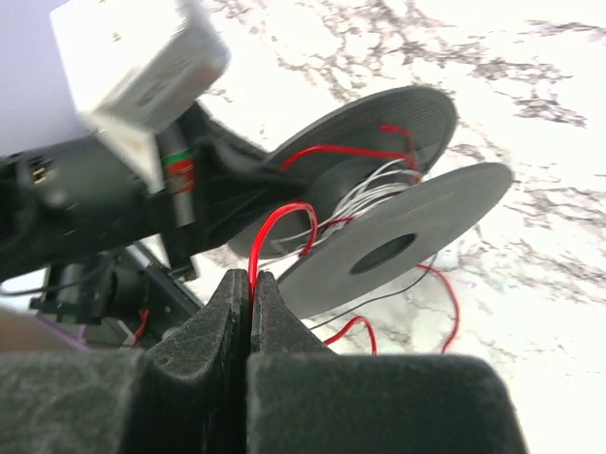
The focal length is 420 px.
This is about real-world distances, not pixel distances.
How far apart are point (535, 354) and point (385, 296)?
0.449ft

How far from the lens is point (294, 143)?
0.807ft

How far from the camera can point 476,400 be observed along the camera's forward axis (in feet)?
0.108

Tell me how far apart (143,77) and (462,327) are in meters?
0.373

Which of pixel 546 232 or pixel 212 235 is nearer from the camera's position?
pixel 212 235

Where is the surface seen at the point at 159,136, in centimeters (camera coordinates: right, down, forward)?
(-5.4, -3.4, 15.4)

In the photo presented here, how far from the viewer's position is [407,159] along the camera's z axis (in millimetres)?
292

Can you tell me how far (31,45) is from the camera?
0.533 metres

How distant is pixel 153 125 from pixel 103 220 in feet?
0.220

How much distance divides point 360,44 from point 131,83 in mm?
451

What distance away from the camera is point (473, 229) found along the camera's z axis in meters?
0.424

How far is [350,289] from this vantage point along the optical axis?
0.997ft

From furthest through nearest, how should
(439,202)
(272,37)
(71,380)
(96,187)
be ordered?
1. (272,37)
2. (439,202)
3. (96,187)
4. (71,380)

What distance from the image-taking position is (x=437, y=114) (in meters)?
0.286

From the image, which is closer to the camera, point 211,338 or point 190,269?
point 211,338

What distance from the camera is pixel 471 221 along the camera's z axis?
1.018 ft

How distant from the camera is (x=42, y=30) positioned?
532 mm

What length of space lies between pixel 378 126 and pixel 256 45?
0.367 meters

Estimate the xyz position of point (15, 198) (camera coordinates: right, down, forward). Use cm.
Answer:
(-12.0, -1.2, 16.5)

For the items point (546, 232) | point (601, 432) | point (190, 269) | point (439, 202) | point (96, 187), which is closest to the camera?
point (96, 187)

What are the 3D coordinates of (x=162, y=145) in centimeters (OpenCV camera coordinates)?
(-5.4, -3.1, 15.7)

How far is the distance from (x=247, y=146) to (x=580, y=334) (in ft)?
1.087

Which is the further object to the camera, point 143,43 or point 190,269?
point 190,269
